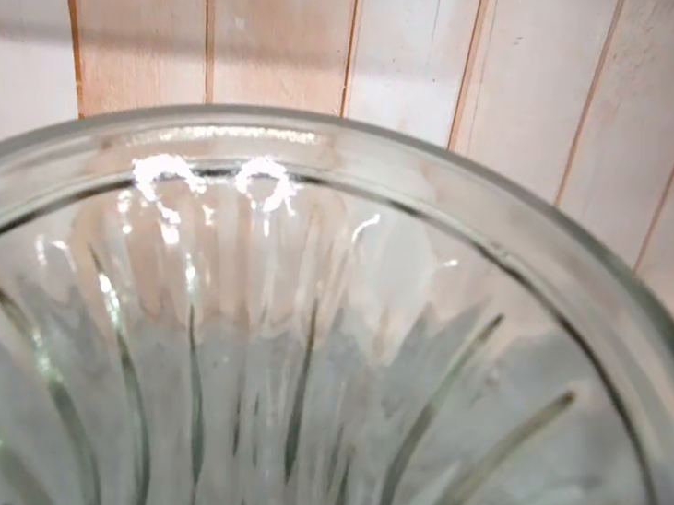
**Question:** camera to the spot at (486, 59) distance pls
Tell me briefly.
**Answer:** About 12.7 inches from the camera.

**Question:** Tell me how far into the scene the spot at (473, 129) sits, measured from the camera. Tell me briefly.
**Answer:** Depth: 13.4 inches.

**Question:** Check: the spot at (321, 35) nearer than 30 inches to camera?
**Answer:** yes

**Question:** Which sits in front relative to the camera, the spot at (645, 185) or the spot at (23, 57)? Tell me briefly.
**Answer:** The nearer one is the spot at (23, 57).

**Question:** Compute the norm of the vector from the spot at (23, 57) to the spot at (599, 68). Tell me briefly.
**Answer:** The distance is about 11.7 inches.

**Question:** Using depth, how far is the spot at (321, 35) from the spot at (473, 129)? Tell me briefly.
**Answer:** Approximately 3.9 inches.

